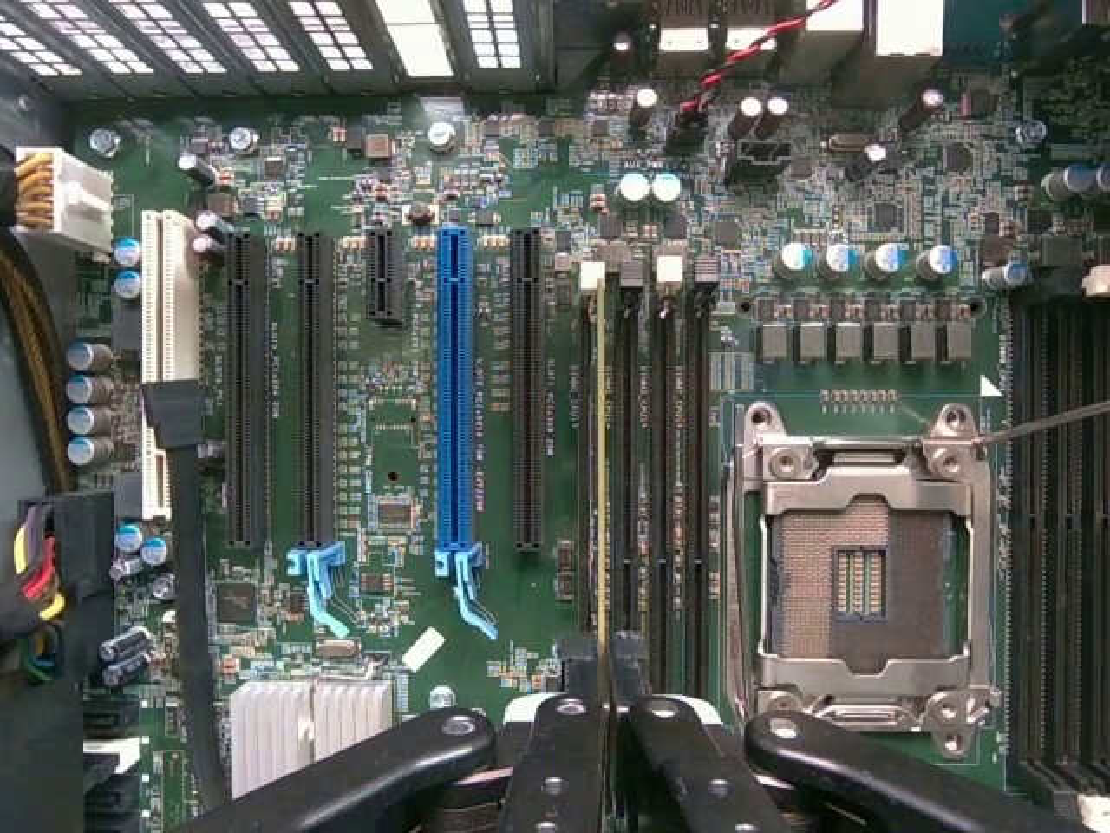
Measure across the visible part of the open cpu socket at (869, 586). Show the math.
Physical size ≈ 8.3 cm
Edges: (864, 437), (874, 729)
Apparent size = √((874 - 864)² + (729 - 437)²) = 292 px
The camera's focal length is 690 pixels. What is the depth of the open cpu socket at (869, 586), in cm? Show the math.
Distance from the camera = focal length × physical size / apparent size = 690 × 8.3 / 292 = 19.6 cm
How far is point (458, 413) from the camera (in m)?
0.194
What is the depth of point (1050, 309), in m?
0.192
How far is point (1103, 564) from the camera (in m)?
0.195
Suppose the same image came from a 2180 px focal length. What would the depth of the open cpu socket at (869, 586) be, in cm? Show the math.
Distance from the camera = focal length × physical size / apparent size = 2180 × 8.3 / 292 = 62.0 cm
